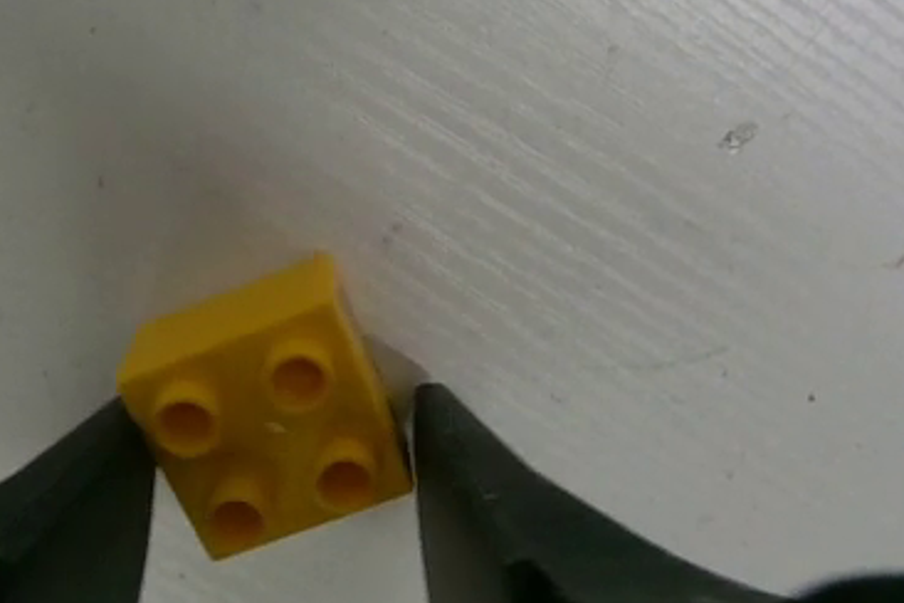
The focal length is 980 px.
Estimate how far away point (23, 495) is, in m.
0.100
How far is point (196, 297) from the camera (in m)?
0.145
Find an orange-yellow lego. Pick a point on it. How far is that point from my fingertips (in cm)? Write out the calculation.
Where the fingertips would meet: pixel (284, 407), depth ≈ 14.9 cm
Orange-yellow lego: pixel (250, 386), depth ≈ 13.1 cm
Forward = object depth − fingertip depth = 13.1 − 14.9 = -1.8 cm
Right of the fingertips ≈ -0.4 cm
Down from the fingertips ≈ -0.5 cm
Straight-line distance = √(forward² + right² + down²) = √((-1.8)² + (-0.4)² + (-0.5)²) = 1.9 cm
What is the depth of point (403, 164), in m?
0.138
